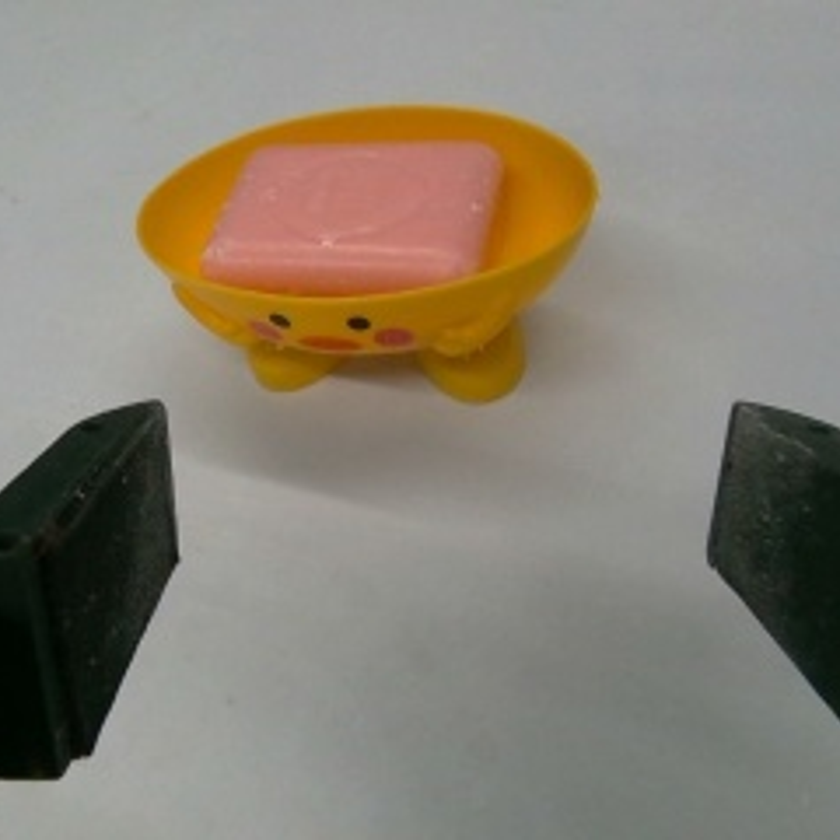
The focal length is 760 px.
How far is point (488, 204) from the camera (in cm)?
19.5
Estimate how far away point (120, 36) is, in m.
0.406
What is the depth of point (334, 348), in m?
0.199
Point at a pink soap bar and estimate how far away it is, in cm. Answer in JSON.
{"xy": [362, 215], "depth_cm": 19.7}
